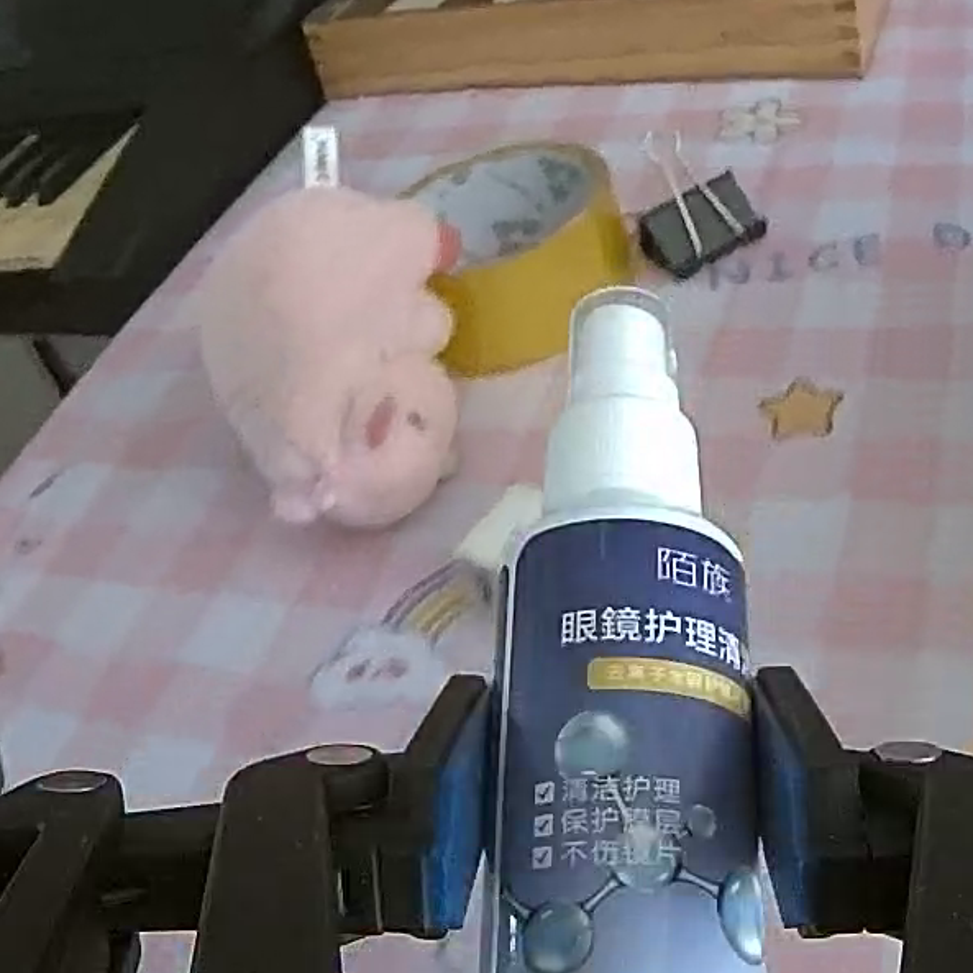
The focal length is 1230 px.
> For a person facing the camera, which one is on their left, the yellow tape roll or the black binder clip?
the black binder clip
> A list of the two items meant to run from right to left was accidentally written left to right. Which item heads that mistaken list, the black binder clip or the yellow tape roll?
the yellow tape roll
> Which way should the pink plush pig slide to get closer to the centre of the photo, left or right?
right
